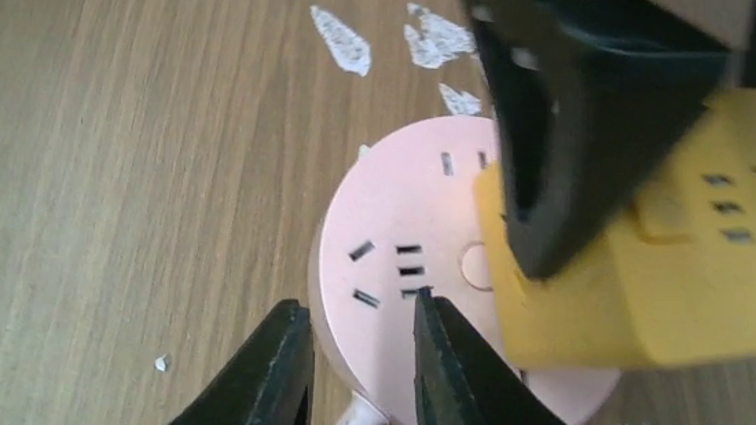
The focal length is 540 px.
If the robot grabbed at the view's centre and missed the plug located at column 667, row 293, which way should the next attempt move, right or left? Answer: right
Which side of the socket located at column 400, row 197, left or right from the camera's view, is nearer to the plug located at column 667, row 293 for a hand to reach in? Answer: right
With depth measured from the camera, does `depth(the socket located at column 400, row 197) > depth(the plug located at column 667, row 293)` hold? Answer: yes
